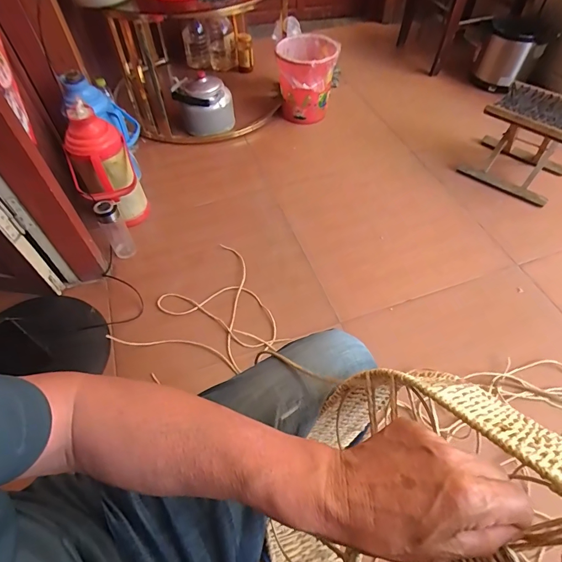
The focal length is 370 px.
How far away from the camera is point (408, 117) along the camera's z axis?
162.2cm

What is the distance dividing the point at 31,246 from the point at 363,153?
3.637ft

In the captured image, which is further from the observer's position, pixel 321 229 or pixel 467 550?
pixel 321 229

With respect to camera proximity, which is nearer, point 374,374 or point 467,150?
point 374,374

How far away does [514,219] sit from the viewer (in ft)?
3.98

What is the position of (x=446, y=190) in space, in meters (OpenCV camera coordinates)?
(0.590, -0.324, 1.323)

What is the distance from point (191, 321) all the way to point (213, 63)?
4.256 ft

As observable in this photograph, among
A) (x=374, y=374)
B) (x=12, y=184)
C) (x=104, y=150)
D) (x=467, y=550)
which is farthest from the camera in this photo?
(x=104, y=150)

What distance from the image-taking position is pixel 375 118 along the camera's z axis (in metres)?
1.58

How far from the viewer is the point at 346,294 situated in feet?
3.47

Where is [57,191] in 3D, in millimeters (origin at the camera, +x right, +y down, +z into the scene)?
(-522, -209, 865)

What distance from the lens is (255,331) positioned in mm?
990

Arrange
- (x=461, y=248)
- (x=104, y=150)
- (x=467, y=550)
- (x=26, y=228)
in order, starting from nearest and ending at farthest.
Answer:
1. (x=467, y=550)
2. (x=26, y=228)
3. (x=104, y=150)
4. (x=461, y=248)

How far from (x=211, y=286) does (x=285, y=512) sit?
2.787ft

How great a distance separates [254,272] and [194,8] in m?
0.85

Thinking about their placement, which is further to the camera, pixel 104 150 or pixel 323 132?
pixel 323 132

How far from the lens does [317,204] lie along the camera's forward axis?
1264 millimetres

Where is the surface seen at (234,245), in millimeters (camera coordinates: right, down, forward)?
(-149, -113, 1197)

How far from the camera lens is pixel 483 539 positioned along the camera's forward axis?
25.2 cm

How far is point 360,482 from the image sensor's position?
0.26m

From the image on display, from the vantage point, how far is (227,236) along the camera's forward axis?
1215mm

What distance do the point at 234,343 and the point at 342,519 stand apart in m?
0.75

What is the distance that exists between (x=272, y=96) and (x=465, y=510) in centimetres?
177.2
